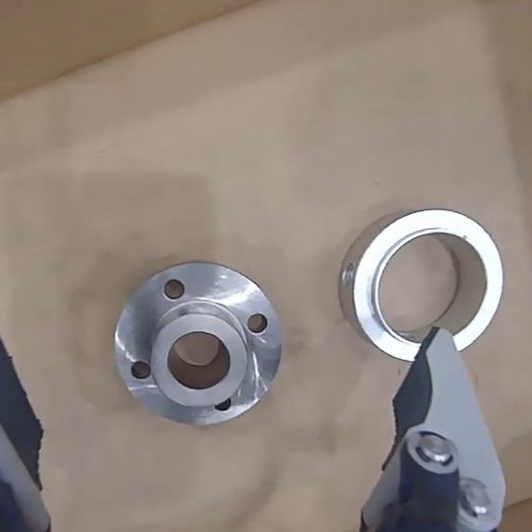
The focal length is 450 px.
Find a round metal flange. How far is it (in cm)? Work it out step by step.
Position in the image: (217, 287)
Edges: (115, 343), (281, 343)
Apparent size = 281 − 115 = 166 px
Physical size ≈ 5.5 cm
Distance = focal length × physical size / apparent size = 450 × 5.5 / 166 = 14.9 cm
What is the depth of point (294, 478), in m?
0.165
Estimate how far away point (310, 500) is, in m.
0.167
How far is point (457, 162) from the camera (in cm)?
14.4
